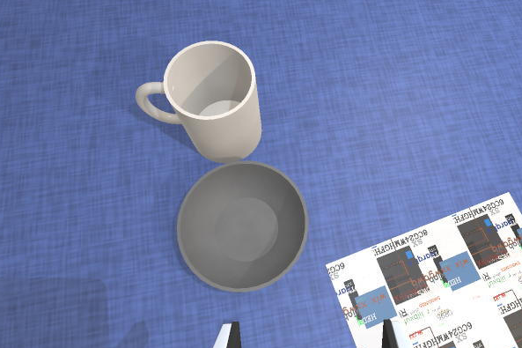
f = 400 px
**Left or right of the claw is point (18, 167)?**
Left.

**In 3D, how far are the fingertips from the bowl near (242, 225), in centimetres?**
28.1 cm.

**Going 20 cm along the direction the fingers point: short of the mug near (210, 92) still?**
Yes.

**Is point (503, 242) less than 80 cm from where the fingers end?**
Yes.

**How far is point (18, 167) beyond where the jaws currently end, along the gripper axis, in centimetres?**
27.8 cm.

